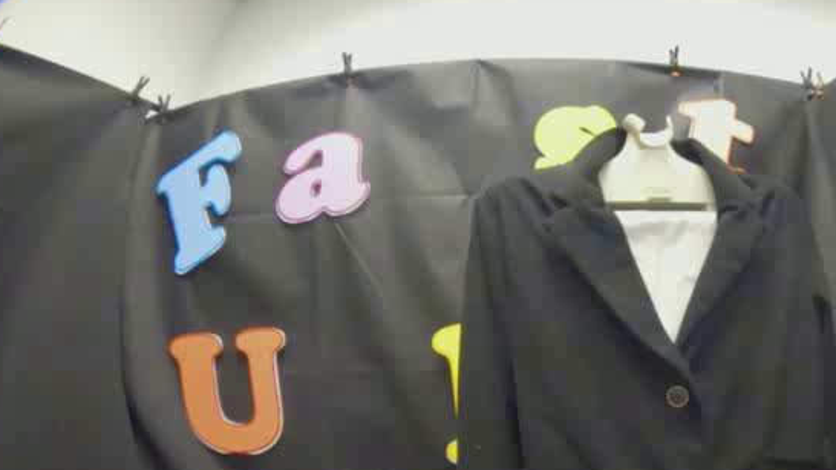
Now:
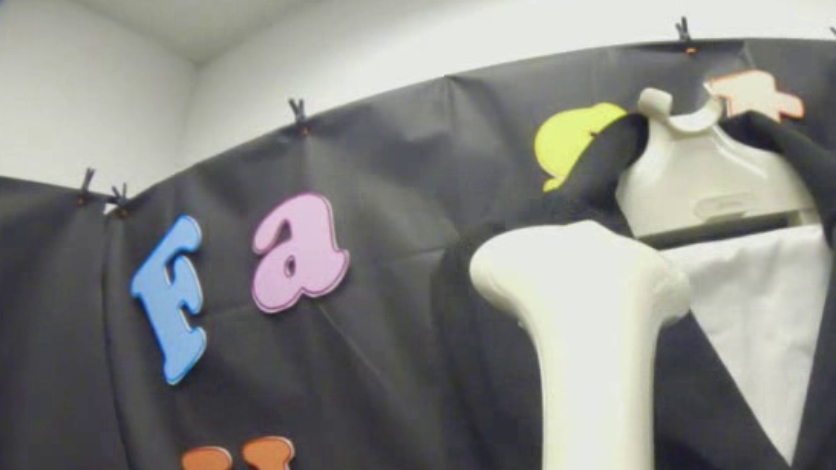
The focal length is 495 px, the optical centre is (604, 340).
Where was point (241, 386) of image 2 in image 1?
[247, 282]
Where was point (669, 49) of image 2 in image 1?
[659, 71]
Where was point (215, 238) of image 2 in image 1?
[250, 154]
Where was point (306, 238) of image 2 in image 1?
[335, 167]
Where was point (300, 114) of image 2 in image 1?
[348, 66]
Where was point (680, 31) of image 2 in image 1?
[671, 57]
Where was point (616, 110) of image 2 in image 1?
[607, 118]
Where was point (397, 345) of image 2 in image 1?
[394, 264]
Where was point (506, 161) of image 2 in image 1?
[509, 136]
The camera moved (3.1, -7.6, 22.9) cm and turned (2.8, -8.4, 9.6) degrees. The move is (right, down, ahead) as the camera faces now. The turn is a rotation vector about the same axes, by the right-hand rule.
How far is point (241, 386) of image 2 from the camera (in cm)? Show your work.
Same point in image 1: (247, 282)
Lens distortion: too large to triangulate
Estimated depth ~ 70.9 cm
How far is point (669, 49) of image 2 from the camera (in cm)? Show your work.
Same point in image 1: (659, 71)
Lens distortion: too large to triangulate
Estimated depth ~ 85.2 cm
